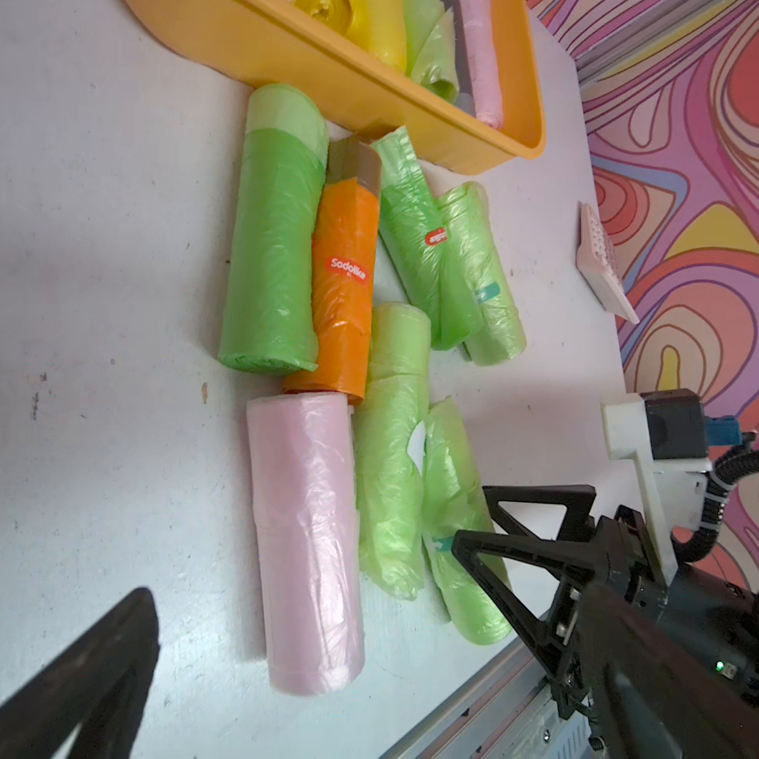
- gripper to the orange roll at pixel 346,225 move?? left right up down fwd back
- The orange roll at pixel 346,225 is 0.9 cm left, 4.9 cm up and 19.0 cm forward.
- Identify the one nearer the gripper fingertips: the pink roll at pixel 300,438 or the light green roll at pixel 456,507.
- It would be the pink roll.
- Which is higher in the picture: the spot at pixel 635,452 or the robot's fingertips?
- The spot at pixel 635,452 is higher in the picture.
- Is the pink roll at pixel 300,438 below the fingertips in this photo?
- No.
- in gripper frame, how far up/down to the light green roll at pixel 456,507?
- The TCP, moving up or down in the gripper frame to center on the light green roll at pixel 456,507, needs to go 10.9 cm down.
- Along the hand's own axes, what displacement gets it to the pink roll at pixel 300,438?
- The hand-frame displacement from the fingertips to the pink roll at pixel 300,438 is 3.0 cm left, 3.0 cm down and 10.6 cm forward.
